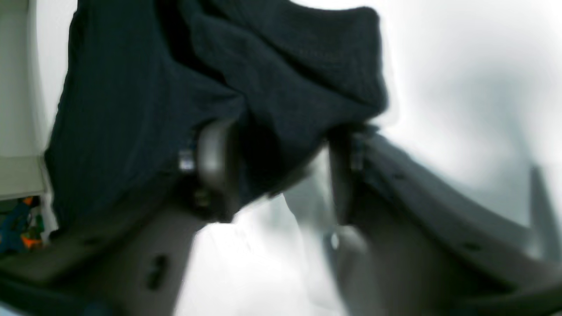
- the surface at x=509, y=231 distance from viewpoint: 8.7 cm.
- distance the surface at x=458, y=25 to the surface at x=394, y=71: 2.6 cm.
- the surface at x=458, y=25 range from camera: 9.0 cm.
